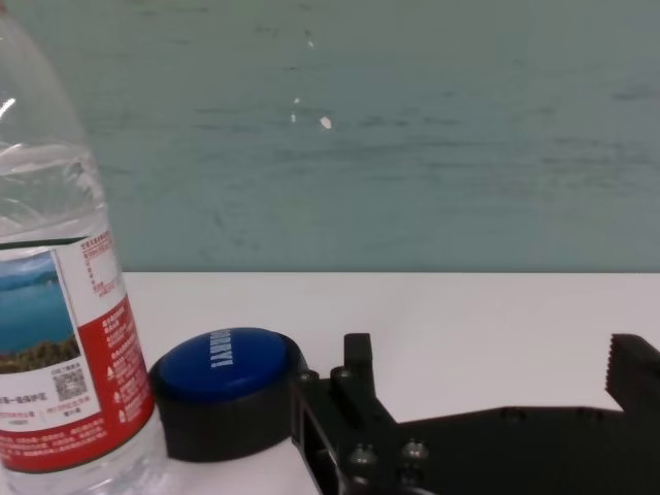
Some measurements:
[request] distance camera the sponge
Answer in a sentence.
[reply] There isn't a sponge in this view.
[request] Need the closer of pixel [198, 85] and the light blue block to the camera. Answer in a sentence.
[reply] I can't tell, because I don't see any light blue block.
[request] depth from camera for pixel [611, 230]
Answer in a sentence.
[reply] It's roughly 45.2 centimeters from the lens.
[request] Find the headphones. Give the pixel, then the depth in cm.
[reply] I can't tell, because I don't see any headphones.
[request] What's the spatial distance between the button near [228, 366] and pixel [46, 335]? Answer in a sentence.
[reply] I'd say 9.4 centimeters.
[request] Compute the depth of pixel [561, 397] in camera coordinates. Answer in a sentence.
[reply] The camera is 31.7 centimeters from pixel [561, 397].
